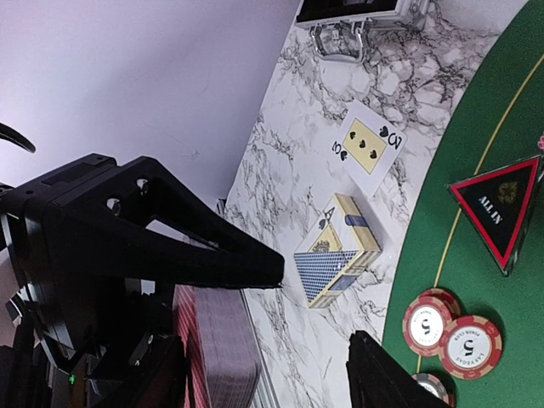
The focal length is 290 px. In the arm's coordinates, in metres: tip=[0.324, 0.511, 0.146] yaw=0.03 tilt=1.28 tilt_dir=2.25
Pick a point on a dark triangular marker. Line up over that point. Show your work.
Dark triangular marker: at (495, 197)
Spot straight below the gripper: (446, 322)
Error right in the image ≈ 0.048 m
Error up in the image ≈ 0.062 m
Image right, in the arm's axes = (cos(yaw), sin(yaw)) = (cos(0.03), sin(0.03)) = (1.000, 0.030)
Image up, in the arm's axes = (-sin(yaw), cos(yaw)) = (-0.030, 1.000)
Move = error right × image right + error up × image up = 0.048 × (1.000, 0.030) + 0.062 × (-0.030, 1.000) = (0.046, 0.063) m
New position = tip + move = (0.324, 0.511) + (0.046, 0.063) = (0.370, 0.574) m
Length of the move = √(0.046² + 0.063²) = 0.078 m
Lined up before moving (within 0.02 m)? 0.078 ≥ 0.02, so no
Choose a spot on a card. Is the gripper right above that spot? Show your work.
Card: at (369, 144)
Spot straight below the gripper: (446, 322)
Error right in the image ≈ -0.047 m
Error up in the image ≈ 0.155 m
Image right, in the arm's axes = (cos(yaw), sin(yaw)) = (cos(0.03), sin(0.03)) = (1.000, 0.030)
Image up, in the arm's axes = (-sin(yaw), cos(yaw)) = (-0.030, 1.000)
Move = error right × image right + error up × image up = -0.047 × (1.000, 0.030) + 0.155 × (-0.030, 1.000) = (-0.052, 0.154) m
New position = tip + move = (0.324, 0.511) + (-0.052, 0.154) = (0.272, 0.665) m
Length of the move = √((-0.052)² + 0.154²) = 0.163 m
Lined up (within 0.02 m)? 0.163 ≥ 0.02, so no
